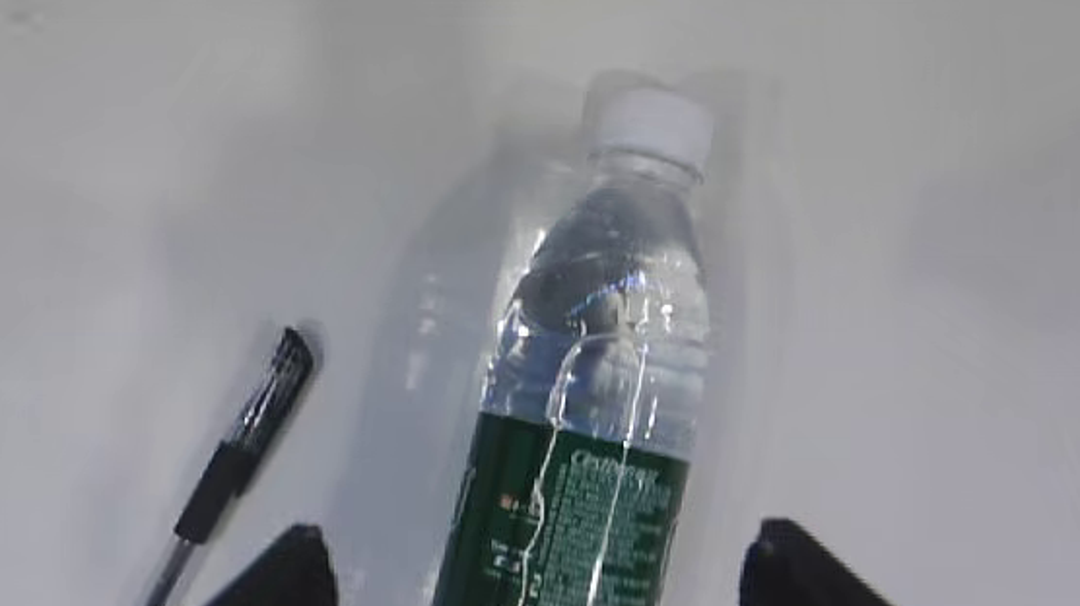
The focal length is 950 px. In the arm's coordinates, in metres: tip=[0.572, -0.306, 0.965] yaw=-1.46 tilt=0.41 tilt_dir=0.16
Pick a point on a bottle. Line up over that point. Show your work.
Bottle: at (589, 484)
Where the gripper would land: (535, 442)
Gap right in the picture ≈ 0.014 m
Gap up in the picture ≈ -0.010 m
Picture right, in the arm's axes = (cos(yaw), sin(yaw)) = (cos(-1.46), sin(-1.46)) = (0.111, -0.994)
Picture up, in the arm's axes = (-sin(yaw), cos(yaw)) = (0.994, 0.111)
Move = gap right × picture right + gap up × picture up = 0.014 × (0.111, -0.994) + (-0.010) × (0.994, 0.111) = (-0.008, -0.015) m
Target = tip + move = (0.572, -0.306) + (-0.008, -0.015) = (0.564, -0.321) m
Length of the move = √((-0.008)² + (-0.015)²) = 0.017 m
Already lined up (within 0.02 m)? 0.017 < 0.02, so yes
